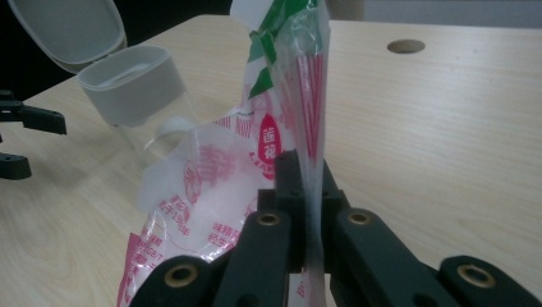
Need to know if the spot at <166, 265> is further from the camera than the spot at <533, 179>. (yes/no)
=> no
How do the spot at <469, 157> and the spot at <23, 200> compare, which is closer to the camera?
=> the spot at <469, 157>
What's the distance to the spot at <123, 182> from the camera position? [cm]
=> 28.9 centimeters
